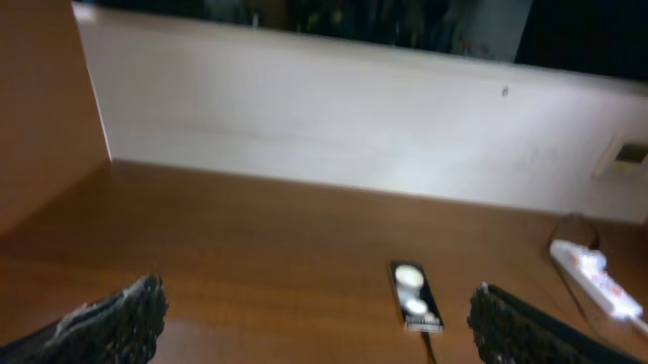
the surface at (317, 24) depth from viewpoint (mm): 829
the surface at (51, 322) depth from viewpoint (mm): 468
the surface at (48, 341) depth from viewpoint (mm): 60
